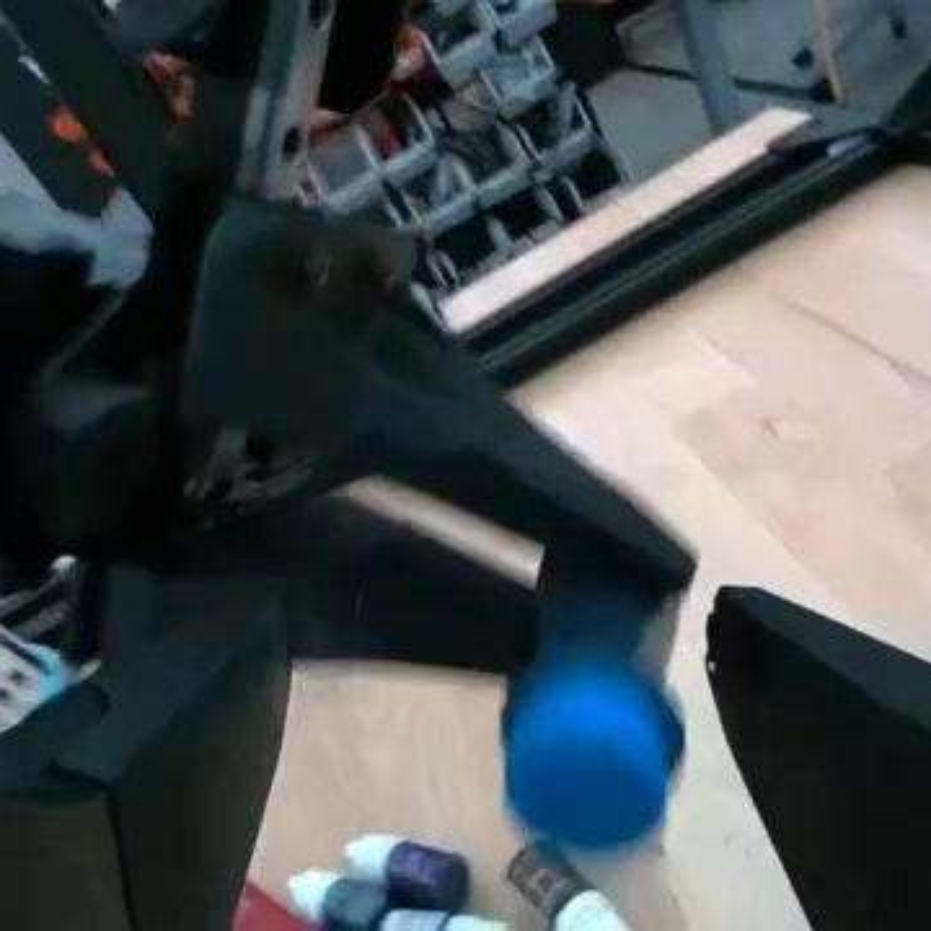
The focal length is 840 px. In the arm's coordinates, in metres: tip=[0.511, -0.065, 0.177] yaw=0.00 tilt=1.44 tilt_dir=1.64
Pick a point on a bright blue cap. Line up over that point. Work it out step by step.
Bright blue cap: at (590, 746)
Where the gripper would land: (506, 631)
Offset right in the picture ~ 0.009 m
Offset up in the picture ~ -0.029 m
Picture right, in the arm's axes = (cos(yaw), sin(yaw)) = (cos(0.00), sin(0.00)) = (1.000, 0.000)
Picture up, in the arm's axes = (-sin(yaw), cos(yaw)) = (0.000, 1.000)
Move = offset right * picture right + offset up * picture up = 0.009 * (1.000, 0.000) + (-0.029) * (0.000, 1.000) = (0.009, -0.029) m
New position = tip + move = (0.511, -0.065) + (0.009, -0.029) = (0.520, -0.094) m
Length of the move = sqrt(0.009**2 + (-0.029)**2) = 0.030 m
Lined up before moving (within 0.02 m)? 0.030 >= 0.02, so no
